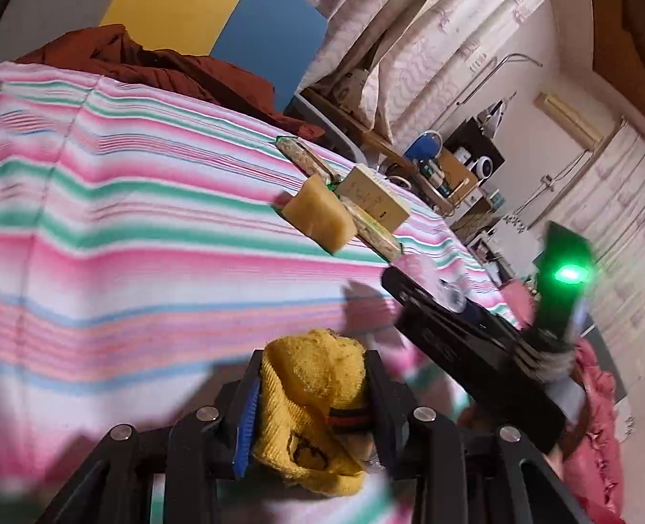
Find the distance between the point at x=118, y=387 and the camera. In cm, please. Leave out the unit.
8.6

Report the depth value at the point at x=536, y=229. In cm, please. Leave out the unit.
244.3

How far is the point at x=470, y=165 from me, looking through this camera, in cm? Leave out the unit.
222.3

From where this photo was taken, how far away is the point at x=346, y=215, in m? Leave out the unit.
0.274

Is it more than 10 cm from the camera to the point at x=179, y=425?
no

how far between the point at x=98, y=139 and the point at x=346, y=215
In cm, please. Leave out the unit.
23.5

